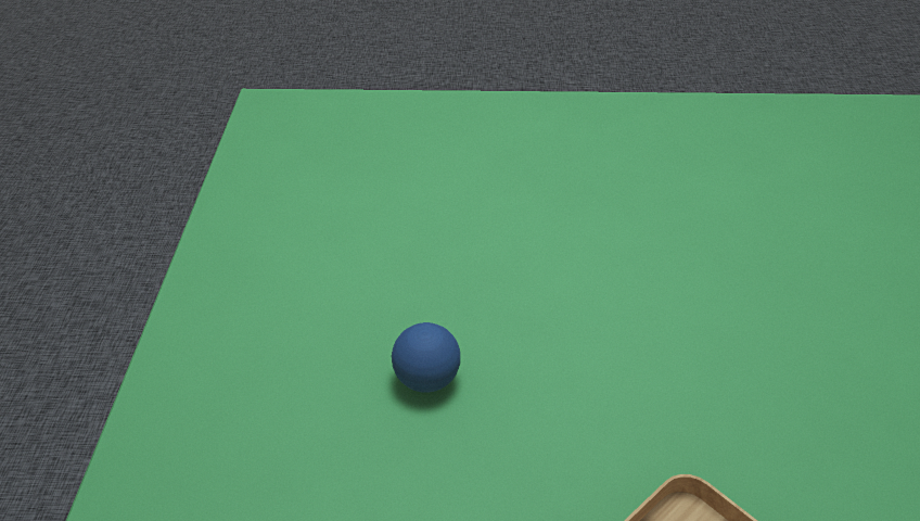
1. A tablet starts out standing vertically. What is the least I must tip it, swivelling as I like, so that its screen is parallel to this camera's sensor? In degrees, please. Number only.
43
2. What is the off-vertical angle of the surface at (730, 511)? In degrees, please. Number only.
1
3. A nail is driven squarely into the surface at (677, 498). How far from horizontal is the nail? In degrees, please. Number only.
89
